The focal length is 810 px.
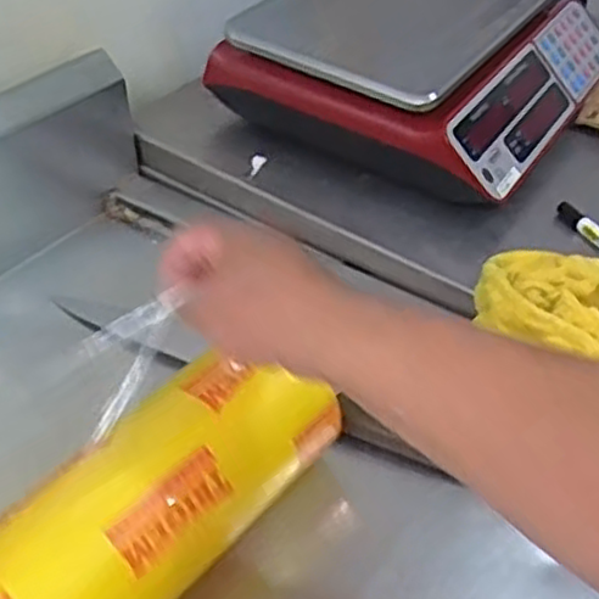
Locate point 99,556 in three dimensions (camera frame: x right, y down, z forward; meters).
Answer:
(-0.109, 0.140, 0.457)

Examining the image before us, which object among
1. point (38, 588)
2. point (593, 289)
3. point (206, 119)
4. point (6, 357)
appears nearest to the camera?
point (38, 588)

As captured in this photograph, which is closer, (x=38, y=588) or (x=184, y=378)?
(x=38, y=588)

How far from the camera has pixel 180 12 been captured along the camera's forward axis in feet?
2.954

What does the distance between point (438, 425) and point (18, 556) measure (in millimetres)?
236

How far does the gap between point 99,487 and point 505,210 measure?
1.499 feet

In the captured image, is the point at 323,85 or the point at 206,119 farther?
the point at 206,119

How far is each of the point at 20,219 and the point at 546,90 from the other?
52.8cm

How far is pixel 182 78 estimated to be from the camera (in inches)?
36.28

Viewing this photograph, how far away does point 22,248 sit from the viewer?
2.538 feet

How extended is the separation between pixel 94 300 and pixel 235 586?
11.93 inches

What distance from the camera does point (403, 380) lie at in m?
0.380

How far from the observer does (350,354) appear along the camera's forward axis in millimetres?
387

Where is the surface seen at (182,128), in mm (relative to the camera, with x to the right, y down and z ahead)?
(-122, -178, 846)

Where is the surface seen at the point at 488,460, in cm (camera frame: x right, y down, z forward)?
(8.7, 7.4, 37.3)

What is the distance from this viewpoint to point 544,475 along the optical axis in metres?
0.359

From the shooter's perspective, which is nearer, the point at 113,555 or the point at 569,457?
the point at 569,457

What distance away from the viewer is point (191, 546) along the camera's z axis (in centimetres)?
48.3

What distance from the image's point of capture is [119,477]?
0.482 metres

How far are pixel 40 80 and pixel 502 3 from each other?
44.5 cm

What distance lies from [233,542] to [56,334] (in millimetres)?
278

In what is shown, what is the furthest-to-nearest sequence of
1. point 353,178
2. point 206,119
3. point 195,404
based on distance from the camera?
point 206,119 → point 353,178 → point 195,404

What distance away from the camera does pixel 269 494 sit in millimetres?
540
